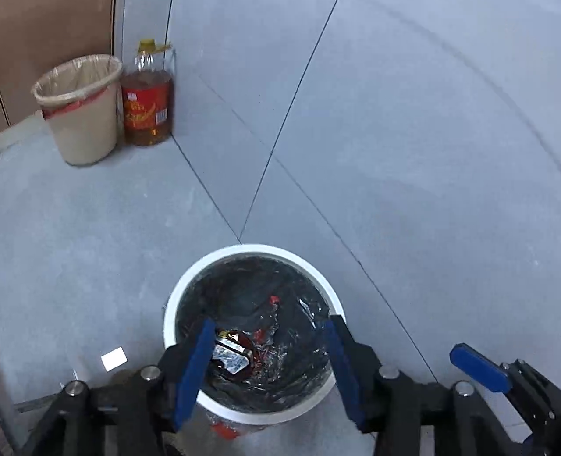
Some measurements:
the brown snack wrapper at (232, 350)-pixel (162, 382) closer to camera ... pixel (162, 382)
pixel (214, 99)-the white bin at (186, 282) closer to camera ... the white bin at (186, 282)
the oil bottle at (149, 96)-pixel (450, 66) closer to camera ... pixel (450, 66)
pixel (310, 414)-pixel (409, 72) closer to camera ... pixel (409, 72)
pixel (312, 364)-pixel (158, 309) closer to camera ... pixel (312, 364)
